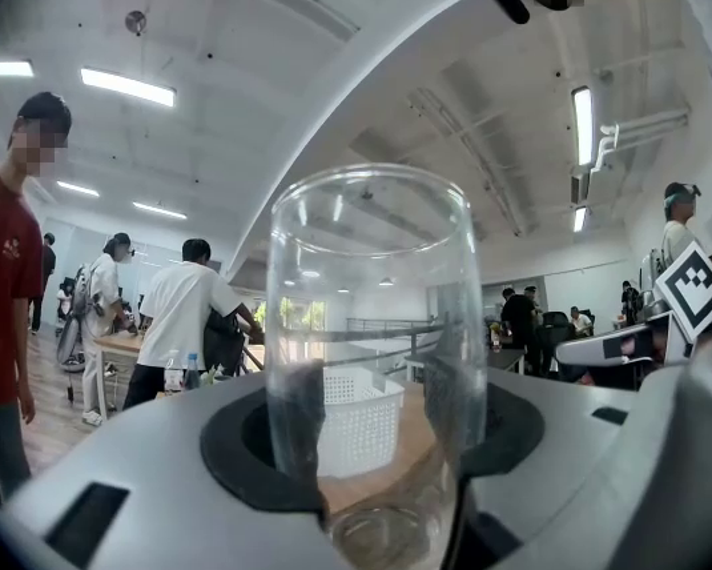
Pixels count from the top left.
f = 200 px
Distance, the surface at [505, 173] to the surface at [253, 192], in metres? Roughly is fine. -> 4.8
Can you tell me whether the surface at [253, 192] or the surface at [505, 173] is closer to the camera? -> surface at [505, 173]
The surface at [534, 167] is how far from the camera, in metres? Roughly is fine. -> 2.2
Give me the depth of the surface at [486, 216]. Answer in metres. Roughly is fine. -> 4.1
